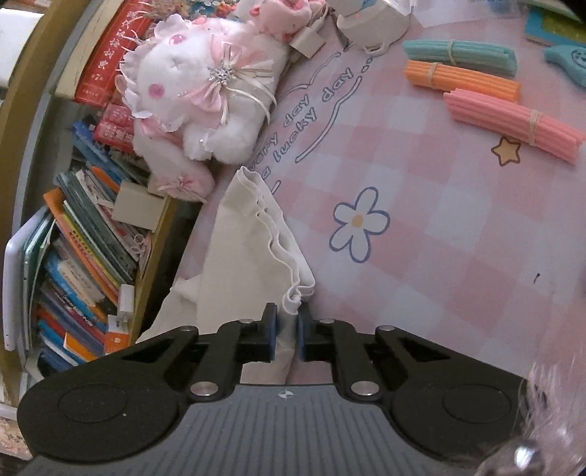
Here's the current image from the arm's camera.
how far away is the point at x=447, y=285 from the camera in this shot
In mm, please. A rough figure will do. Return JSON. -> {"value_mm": 106}
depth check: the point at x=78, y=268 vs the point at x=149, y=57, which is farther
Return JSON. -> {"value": "point at x=78, y=268"}
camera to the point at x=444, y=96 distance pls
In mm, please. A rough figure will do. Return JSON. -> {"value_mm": 111}
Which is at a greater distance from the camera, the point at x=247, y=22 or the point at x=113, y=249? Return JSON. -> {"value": "point at x=113, y=249"}
